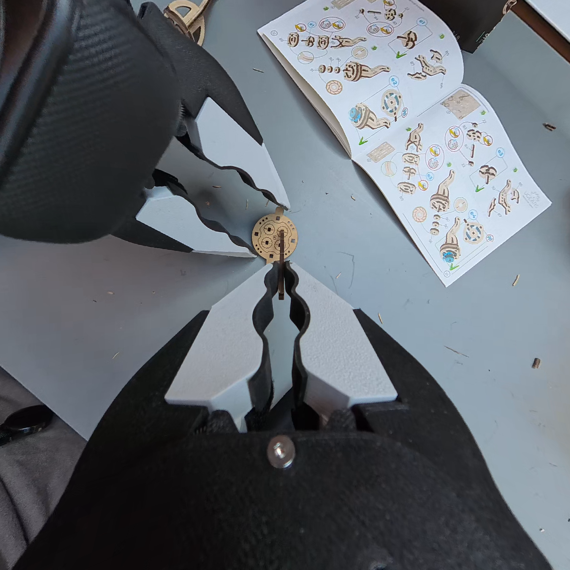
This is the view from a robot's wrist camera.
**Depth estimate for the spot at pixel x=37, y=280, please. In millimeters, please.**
203 mm

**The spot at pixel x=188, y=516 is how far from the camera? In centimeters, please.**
4 cm

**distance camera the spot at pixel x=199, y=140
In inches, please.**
5 in

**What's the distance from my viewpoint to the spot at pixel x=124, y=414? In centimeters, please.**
6 cm

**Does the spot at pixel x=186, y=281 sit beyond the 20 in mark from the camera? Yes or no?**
no

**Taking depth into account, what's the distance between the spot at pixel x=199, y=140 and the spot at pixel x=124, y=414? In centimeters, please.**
13 cm

